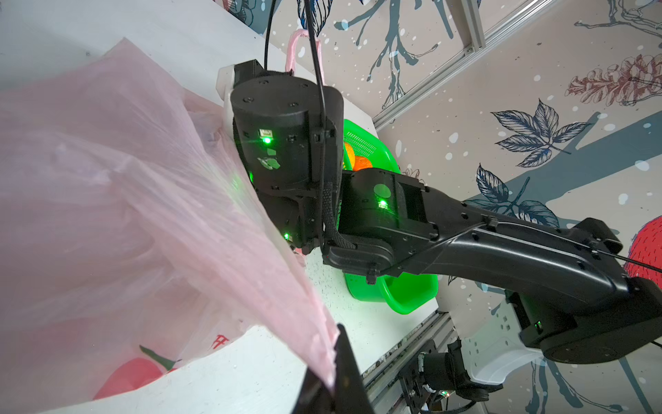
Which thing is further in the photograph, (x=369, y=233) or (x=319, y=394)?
(x=369, y=233)

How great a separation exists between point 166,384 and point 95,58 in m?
0.34

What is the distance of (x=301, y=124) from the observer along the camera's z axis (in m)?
0.14

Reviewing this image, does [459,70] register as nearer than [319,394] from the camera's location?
No

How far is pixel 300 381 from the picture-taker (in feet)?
1.01

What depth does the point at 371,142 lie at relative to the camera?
0.59 meters

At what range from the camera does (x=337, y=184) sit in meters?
0.16

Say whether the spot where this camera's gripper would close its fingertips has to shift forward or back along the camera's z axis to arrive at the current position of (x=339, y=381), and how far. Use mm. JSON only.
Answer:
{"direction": "back", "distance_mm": 29}

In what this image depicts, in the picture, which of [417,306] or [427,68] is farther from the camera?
[427,68]

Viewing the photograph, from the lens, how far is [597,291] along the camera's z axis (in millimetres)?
185

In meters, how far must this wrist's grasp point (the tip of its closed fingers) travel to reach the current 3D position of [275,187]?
0.10

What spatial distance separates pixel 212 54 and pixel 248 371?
0.47 m

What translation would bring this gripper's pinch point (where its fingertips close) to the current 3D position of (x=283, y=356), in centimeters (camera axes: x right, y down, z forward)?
(-6.0, 13.9, 21.0)

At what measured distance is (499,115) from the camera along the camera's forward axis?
72.2 cm

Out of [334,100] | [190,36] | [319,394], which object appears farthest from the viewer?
[190,36]

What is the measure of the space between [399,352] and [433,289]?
0.477 feet

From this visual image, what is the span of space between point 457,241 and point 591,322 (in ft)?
0.53

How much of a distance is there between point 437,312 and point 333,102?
806 mm

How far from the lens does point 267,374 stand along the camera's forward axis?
0.28 metres

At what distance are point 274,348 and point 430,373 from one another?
373 mm

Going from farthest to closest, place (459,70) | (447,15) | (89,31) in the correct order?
(459,70) > (447,15) > (89,31)

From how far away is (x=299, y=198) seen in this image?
0.17 m

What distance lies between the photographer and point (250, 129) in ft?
0.45

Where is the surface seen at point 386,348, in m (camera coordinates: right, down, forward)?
(0.114, 0.277, 0.468)

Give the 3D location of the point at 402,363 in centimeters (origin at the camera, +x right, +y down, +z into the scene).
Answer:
(15.1, 31.6, 48.5)

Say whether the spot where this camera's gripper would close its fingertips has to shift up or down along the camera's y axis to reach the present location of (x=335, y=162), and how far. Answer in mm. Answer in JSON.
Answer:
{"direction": "up", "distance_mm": 74}

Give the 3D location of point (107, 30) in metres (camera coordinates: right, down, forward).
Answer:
(-0.284, -0.204, 0.296)
